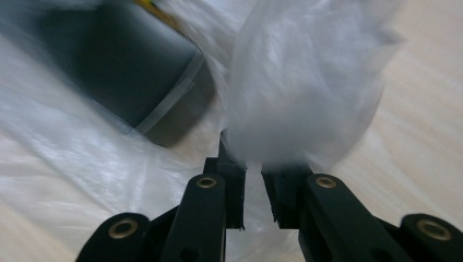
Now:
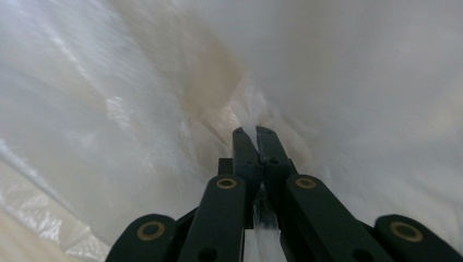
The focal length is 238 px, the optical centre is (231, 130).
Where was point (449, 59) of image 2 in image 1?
[328, 48]
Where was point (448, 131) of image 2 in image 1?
[350, 102]
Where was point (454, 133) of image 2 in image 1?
[355, 102]
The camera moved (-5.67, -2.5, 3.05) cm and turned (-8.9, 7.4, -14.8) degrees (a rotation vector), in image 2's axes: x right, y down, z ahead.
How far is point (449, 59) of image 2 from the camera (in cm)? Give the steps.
In image 1: (328, 48)
Lens distortion: small
Without the rotation = (328, 48) rotated by (8.9, -7.4, 14.8) degrees = (321, 34)
Parallax in x = 321 - 449 = -128 px
Pixels from centre = 321 - 231 = 90 px
Depth = (focal length * move right - pixels from centre * move ahead) / parallax = (238 * (-5.67) - 90 * 3.05) / (-128) = (-1349.46 - 274.5) / (-128) = -1623.96 / (-128) = 12.7 cm
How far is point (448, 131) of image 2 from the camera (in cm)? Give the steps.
In image 1: (350, 102)
Lens distortion: small
Without the rotation = (350, 102) rotated by (8.9, -7.4, 14.8) degrees = (324, 93)
Parallax in x = 324 - 448 = -124 px
Pixels from centre = 324 - 231 = 93 px
Depth = (focal length * move right - pixels from centre * move ahead) / parallax = (238 * (-5.67) - 93 * 3.05) / (-124) = (-1349.46 - 283.65) / (-124) = -1633.11 / (-124) = 13.2 cm
